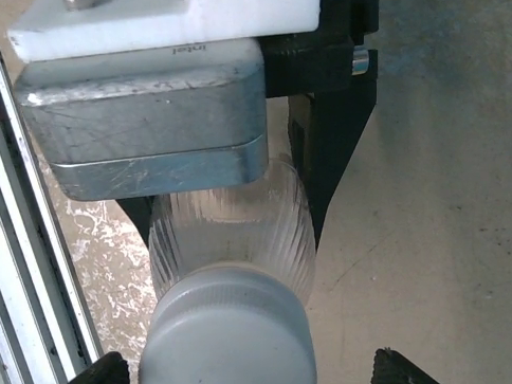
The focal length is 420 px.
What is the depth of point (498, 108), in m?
0.255
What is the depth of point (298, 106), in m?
0.145
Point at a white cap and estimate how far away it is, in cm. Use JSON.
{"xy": [227, 377], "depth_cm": 8.8}
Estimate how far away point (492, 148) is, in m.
0.259
